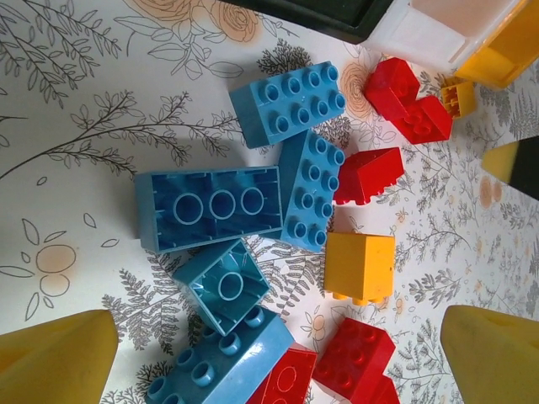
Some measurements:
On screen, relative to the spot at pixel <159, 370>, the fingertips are higher.
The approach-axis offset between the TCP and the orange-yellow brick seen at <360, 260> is 0.092 m.
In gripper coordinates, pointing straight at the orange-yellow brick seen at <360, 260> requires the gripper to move down.
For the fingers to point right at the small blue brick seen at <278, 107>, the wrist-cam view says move up.
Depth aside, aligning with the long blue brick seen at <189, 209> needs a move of 0.037 m to the left and 0.009 m up.
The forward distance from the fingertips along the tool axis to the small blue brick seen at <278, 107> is 0.102 m.
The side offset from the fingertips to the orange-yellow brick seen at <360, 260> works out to 0.050 m to the right.
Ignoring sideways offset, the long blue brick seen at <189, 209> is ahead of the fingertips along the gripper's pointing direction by 0.054 m.
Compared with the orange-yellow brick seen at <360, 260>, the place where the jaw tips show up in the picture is lower.
